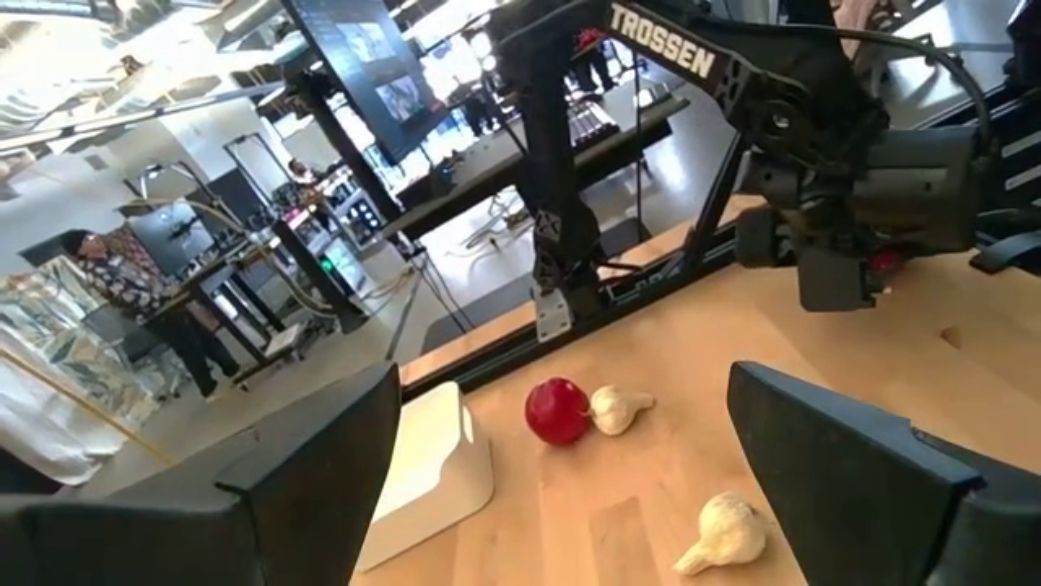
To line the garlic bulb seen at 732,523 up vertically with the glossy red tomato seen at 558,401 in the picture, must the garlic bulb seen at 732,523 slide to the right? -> no
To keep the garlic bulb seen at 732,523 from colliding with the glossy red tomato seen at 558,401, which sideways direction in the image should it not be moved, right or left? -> left
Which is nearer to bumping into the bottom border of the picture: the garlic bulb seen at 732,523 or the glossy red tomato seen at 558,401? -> the garlic bulb
